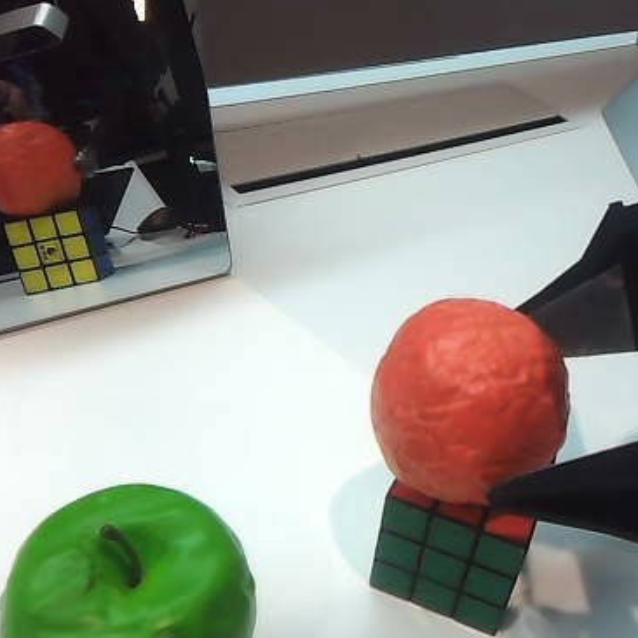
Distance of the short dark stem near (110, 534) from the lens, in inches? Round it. I'd estimate 10 in.
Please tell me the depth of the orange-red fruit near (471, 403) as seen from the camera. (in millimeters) About 258 mm from the camera.
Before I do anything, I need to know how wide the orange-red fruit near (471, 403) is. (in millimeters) Close to 69 mm.
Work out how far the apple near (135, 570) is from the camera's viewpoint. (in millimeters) About 251 mm from the camera.
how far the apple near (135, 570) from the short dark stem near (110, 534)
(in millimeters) It comes to 16 mm.
